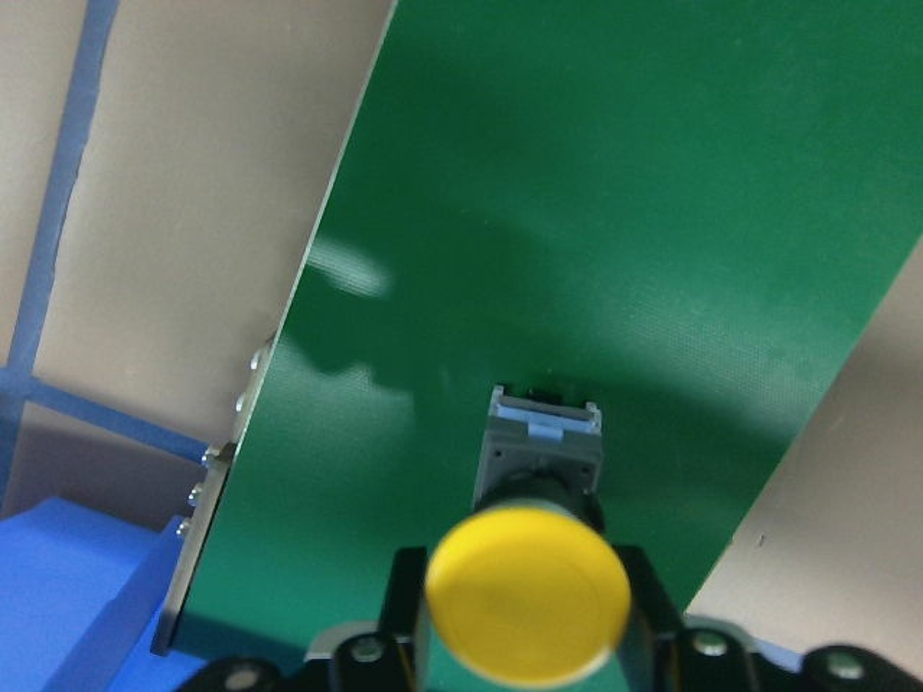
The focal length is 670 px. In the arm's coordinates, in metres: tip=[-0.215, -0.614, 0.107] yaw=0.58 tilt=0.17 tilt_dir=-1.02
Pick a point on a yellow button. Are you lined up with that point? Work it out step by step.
Yellow button: pixel (527, 587)
Spot straight below the gripper: (517, 588)
Error right in the picture ≈ 0.000 m
Error up in the picture ≈ 0.017 m
Picture right, in the arm's axes = (cos(yaw), sin(yaw)) = (cos(0.58), sin(0.58)) = (0.836, 0.548)
Picture up, in the arm's axes = (-sin(yaw), cos(yaw)) = (-0.548, 0.836)
Move = error right × picture right + error up × picture up = 0.000 × (0.836, 0.548) + 0.017 × (-0.548, 0.836) = (-0.009, 0.014) m
New position = tip + move = (-0.215, -0.614) + (-0.009, 0.014) = (-0.224, -0.600) m
Distance to move = √((-0.009)² + 0.014²) = 0.017 m
Lined up (within 0.02 m)? 0.017 < 0.02, so yes
